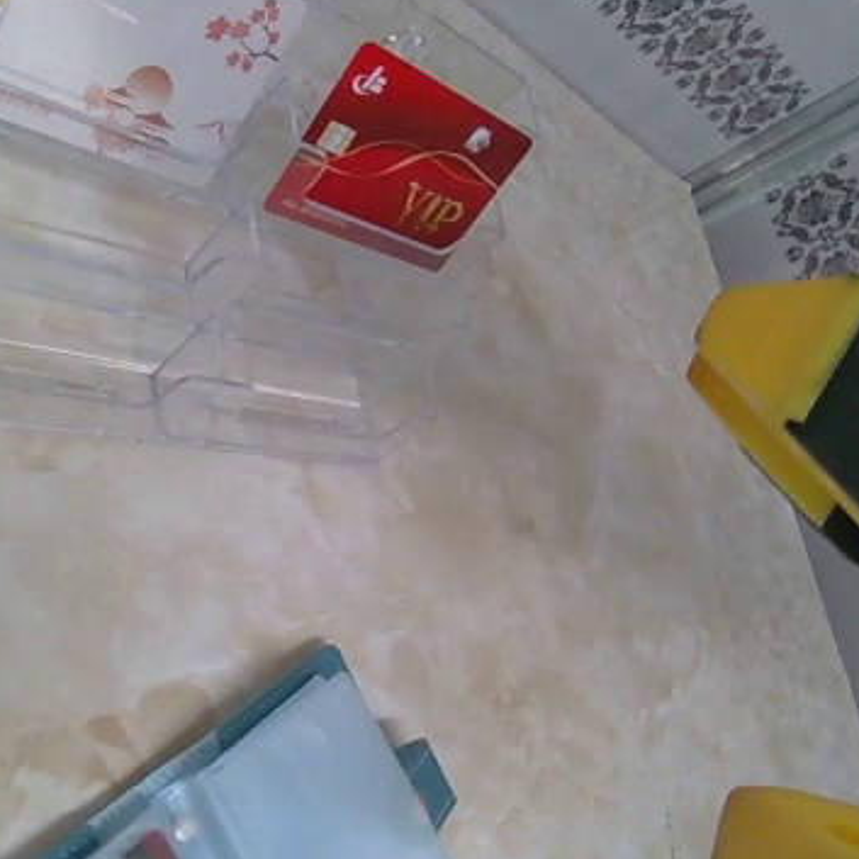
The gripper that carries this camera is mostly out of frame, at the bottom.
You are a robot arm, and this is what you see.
Tell me how the hand must move, in its own frame, to be at the red VIP card seen at x=402, y=159. Answer: 0.8 inches to the right, 1.3 inches up, 9.1 inches forward
Gripper-frame vertical error to the white card seen at x=100, y=25? Answer: 2.8 inches up
Give me the side offset to the white card seen at x=100, y=25, measured from the fingertips. Answer: 2.0 inches to the left
depth of the white card seen at x=100, y=25 Answer: 8.3 inches
